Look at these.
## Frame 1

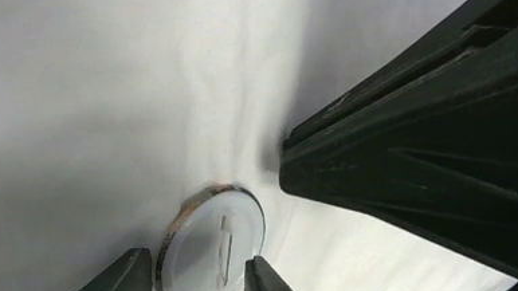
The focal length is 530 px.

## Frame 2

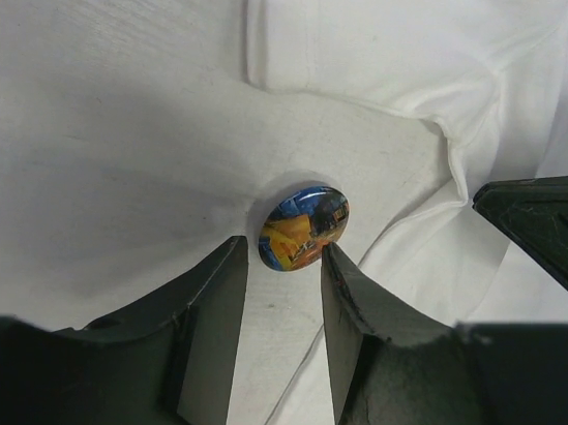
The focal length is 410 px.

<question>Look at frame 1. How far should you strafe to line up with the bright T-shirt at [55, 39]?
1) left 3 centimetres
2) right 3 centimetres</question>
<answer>1</answer>
